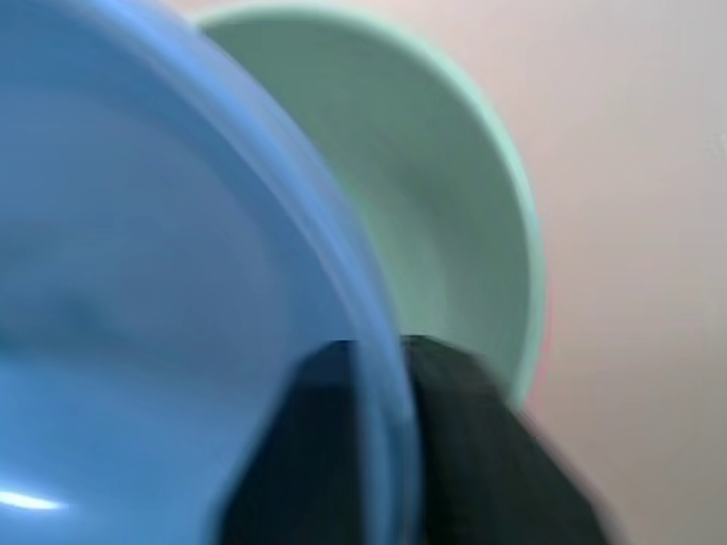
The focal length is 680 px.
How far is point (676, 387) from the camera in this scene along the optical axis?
0.180 meters

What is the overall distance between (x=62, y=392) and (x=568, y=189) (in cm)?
14.2

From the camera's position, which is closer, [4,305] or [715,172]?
[4,305]

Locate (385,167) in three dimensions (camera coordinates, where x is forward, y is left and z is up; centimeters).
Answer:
(20.1, -0.6, 3.1)

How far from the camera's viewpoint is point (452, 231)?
193 mm

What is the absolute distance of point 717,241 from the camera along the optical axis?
183mm

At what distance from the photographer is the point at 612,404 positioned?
0.600ft

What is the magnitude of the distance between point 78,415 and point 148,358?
0.84 inches

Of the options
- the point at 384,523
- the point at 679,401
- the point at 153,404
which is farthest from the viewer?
the point at 679,401

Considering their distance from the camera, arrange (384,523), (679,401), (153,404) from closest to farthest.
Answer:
(384,523) → (153,404) → (679,401)

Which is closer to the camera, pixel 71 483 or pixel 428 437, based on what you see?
pixel 428 437

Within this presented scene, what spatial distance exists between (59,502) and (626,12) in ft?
0.642

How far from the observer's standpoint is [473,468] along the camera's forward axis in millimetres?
66

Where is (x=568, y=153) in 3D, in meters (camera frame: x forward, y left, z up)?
(0.197, -0.057, 0.033)

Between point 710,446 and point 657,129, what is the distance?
0.085m

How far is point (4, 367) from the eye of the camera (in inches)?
5.50

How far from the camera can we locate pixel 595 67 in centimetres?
19.9

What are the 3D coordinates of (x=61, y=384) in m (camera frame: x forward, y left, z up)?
(0.138, 0.064, -0.024)

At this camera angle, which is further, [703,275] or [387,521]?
[703,275]

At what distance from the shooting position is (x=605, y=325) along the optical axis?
18.6cm

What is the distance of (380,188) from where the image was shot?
201 mm

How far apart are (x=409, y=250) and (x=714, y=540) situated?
0.108m

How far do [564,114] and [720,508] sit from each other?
11.3cm
